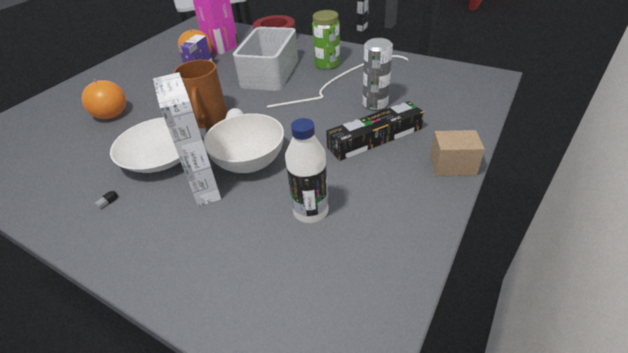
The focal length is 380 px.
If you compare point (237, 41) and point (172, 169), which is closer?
point (172, 169)

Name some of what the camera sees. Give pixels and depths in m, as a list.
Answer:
- mug [203,92]: 0.728 m
- box [373,130]: 0.673 m
- jar [326,39]: 0.879 m
- bottle [307,173]: 0.509 m

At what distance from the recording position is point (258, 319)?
0.467 metres

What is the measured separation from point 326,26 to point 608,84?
57.0 cm

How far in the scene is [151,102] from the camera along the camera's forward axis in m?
0.869

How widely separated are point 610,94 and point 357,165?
0.467 meters

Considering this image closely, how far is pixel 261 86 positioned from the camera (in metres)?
0.877

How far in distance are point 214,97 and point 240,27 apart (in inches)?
20.53

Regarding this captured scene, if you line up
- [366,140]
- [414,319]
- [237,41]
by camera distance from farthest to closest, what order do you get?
[237,41] → [366,140] → [414,319]

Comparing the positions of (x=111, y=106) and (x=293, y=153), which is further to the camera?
(x=111, y=106)

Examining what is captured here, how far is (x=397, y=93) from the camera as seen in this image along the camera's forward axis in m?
0.835

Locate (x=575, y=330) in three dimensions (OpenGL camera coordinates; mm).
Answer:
(305, -180, -447)

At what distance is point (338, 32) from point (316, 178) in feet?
1.635

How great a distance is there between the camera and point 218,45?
40.19 inches

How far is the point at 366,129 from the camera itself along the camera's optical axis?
674mm

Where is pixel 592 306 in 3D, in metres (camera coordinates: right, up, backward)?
(0.304, -0.142, -0.418)

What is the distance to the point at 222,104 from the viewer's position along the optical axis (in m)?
0.776

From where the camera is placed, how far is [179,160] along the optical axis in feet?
2.175
